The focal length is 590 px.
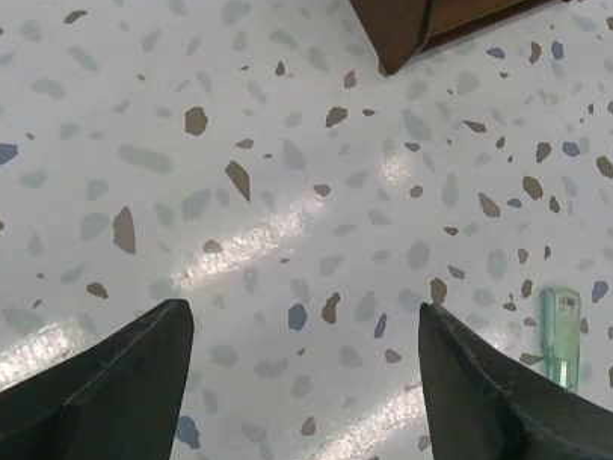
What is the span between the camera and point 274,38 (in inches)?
15.35

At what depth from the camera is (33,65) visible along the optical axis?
1.142 feet

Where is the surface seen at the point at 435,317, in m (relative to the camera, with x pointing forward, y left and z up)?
(0.131, -0.029, -0.019)

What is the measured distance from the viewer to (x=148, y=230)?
1.135 ft

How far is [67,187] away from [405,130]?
0.713ft

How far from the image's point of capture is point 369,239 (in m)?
0.379

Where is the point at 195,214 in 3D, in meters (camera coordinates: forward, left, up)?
(0.354, 0.066, 0.009)

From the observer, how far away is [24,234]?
0.329 metres

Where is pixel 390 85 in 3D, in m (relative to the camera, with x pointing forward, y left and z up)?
(0.405, -0.058, 0.101)

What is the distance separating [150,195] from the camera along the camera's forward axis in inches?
13.78

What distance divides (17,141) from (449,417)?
12.10 inches

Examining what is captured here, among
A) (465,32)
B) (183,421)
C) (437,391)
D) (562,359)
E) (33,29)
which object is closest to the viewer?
(437,391)

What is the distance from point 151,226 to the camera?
1.137 ft

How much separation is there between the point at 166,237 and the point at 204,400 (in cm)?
9.5

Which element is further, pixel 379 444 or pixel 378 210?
pixel 378 210

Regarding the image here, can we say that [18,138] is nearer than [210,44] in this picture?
Yes

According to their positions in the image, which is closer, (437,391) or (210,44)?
(437,391)

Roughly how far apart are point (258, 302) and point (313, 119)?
12.4cm

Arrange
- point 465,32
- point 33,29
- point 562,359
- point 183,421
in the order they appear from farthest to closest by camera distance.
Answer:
point 465,32 → point 562,359 → point 33,29 → point 183,421

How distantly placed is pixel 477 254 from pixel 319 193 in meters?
0.117

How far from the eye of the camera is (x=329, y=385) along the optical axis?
354 mm

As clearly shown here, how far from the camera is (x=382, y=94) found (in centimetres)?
40.2

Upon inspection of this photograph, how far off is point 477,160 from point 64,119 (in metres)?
0.270
